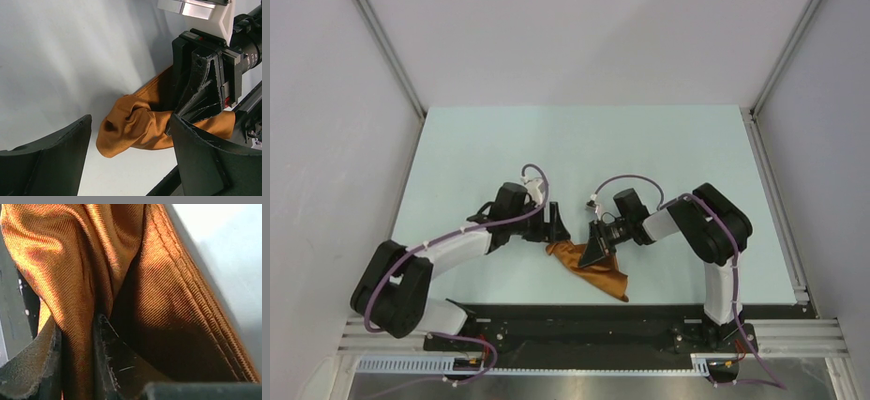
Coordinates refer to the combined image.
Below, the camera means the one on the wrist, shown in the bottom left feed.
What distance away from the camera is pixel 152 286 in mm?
127

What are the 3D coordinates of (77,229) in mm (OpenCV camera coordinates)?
(-20, -27, 119)

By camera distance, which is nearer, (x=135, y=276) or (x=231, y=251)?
(x=231, y=251)

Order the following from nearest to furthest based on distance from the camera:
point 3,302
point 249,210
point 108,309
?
point 249,210 → point 108,309 → point 3,302

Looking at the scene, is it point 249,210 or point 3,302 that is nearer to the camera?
point 249,210

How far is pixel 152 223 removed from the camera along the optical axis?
121mm

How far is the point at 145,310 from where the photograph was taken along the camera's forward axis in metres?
0.132

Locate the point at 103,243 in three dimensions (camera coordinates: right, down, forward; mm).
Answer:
(-11, -22, 121)

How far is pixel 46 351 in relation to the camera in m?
0.095

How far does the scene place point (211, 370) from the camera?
0.111 metres

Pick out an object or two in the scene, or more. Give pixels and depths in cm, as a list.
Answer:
- cloth (62, 245): 11.6 cm

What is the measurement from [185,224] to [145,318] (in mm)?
40

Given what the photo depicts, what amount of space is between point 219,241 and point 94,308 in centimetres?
5.7

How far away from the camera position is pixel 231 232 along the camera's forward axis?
3.91 inches

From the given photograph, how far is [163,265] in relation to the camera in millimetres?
120

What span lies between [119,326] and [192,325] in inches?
1.66

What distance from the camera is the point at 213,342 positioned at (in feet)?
0.357

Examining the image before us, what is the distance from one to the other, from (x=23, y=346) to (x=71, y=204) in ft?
0.755
